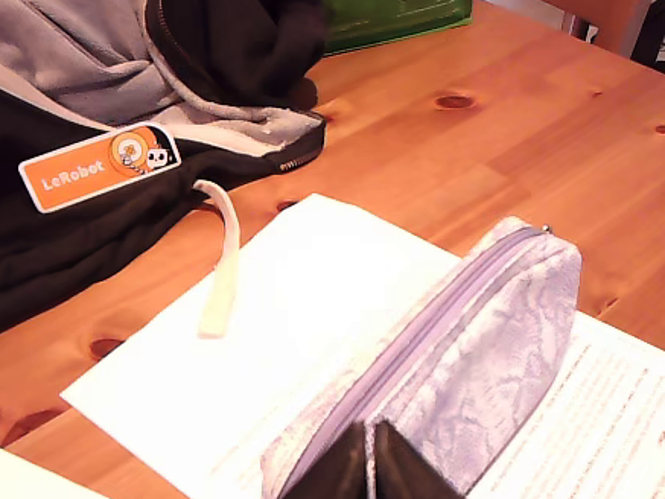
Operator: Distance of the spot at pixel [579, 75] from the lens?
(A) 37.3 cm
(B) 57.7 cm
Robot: B
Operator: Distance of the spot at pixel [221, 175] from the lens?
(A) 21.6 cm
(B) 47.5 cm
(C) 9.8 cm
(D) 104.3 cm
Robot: B
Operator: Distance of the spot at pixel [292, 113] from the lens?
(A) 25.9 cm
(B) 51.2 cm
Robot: B
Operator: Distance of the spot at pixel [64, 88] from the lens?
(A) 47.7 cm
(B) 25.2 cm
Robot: A
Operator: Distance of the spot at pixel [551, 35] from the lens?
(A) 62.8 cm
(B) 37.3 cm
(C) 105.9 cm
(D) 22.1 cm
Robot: A
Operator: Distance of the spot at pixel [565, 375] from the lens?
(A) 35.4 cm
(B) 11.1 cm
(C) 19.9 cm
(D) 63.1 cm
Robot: A
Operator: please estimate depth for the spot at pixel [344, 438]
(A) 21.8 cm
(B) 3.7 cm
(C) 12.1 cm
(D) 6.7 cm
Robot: C
